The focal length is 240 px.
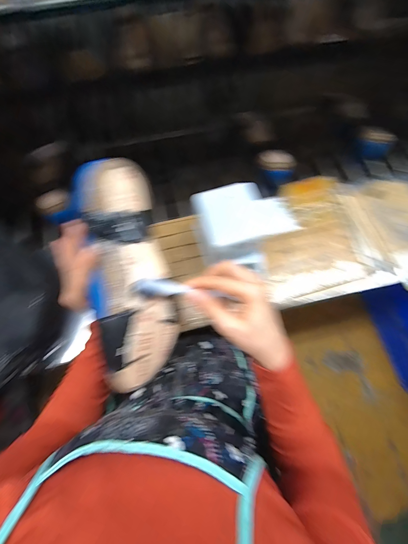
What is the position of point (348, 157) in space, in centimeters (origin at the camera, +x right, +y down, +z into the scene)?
(40.0, -31.6, 66.8)

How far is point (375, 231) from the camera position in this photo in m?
0.511

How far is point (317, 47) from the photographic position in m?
1.053

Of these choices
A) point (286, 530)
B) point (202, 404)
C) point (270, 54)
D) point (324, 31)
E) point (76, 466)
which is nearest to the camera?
point (286, 530)

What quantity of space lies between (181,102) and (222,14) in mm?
366

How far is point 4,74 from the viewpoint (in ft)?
2.730

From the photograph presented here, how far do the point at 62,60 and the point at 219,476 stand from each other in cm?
136.9

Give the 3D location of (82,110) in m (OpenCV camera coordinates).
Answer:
(-0.551, -0.733, 1.095)

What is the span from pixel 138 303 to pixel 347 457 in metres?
1.312

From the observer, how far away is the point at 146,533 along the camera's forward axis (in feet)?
0.528

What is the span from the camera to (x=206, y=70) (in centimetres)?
113.3

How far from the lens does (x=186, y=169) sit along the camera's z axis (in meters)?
1.531

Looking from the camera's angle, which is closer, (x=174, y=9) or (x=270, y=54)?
(x=174, y=9)

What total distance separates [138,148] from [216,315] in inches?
52.95

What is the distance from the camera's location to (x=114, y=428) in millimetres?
232

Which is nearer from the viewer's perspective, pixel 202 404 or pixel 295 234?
pixel 202 404

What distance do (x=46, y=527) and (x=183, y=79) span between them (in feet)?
4.767

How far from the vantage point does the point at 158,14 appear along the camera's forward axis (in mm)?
883

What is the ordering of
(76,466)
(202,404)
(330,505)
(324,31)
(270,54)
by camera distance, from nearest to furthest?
(76,466), (330,505), (202,404), (324,31), (270,54)

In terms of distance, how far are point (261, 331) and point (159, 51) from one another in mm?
1251

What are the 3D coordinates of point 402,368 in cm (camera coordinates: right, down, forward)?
(88.2, 42.9, 107.3)

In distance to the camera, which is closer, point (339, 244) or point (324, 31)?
point (339, 244)

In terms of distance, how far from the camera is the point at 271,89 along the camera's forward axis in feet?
4.021
